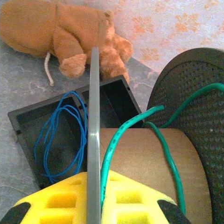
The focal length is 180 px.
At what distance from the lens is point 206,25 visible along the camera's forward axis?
0.42 meters

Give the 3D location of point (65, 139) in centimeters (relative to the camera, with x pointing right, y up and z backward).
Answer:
(-9.7, -5.8, -37.5)

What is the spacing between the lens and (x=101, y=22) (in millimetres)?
360

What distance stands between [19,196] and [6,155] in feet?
0.25

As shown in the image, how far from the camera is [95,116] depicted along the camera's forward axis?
0.07 meters

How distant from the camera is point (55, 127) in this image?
339 mm

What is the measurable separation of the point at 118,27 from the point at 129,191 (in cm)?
46.9

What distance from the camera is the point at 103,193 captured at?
68 mm

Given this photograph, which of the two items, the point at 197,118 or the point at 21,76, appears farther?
the point at 21,76

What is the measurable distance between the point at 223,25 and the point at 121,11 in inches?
8.78

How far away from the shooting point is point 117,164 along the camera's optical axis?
11.9cm

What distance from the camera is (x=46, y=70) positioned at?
14.71 inches

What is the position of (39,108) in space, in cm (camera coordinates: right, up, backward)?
(-12.2, 0.6, -29.8)

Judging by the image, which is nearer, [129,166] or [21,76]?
[129,166]

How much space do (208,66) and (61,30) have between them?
0.28 meters

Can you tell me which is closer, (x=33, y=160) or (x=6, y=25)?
(x=33, y=160)

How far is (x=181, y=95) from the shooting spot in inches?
6.41
